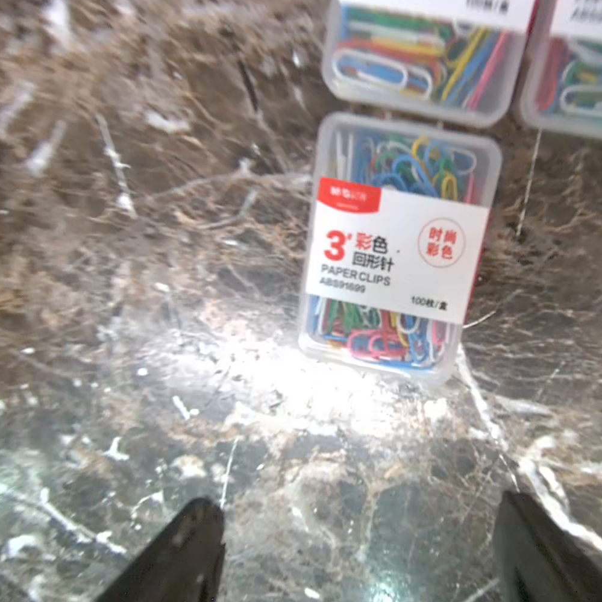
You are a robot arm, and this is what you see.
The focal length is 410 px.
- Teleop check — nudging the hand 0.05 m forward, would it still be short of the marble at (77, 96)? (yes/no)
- yes
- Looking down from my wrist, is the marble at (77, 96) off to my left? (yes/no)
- yes
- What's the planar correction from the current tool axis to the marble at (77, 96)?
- left: 0.101 m, up: 0.080 m
